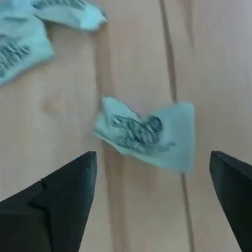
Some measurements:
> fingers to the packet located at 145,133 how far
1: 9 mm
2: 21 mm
2: 21 mm
